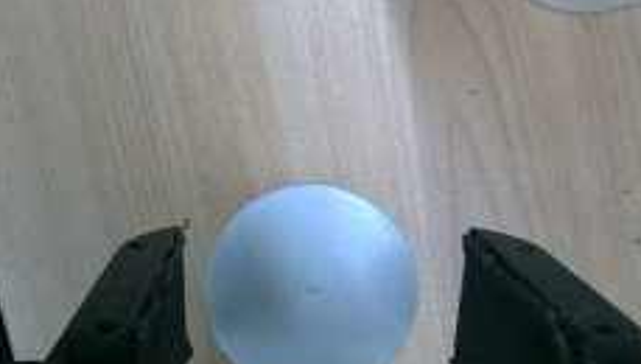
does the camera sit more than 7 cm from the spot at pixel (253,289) yes
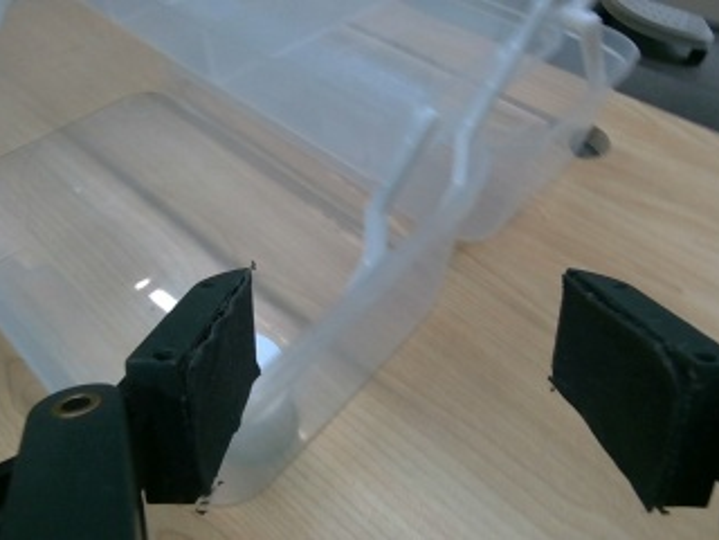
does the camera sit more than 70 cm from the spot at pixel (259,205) no
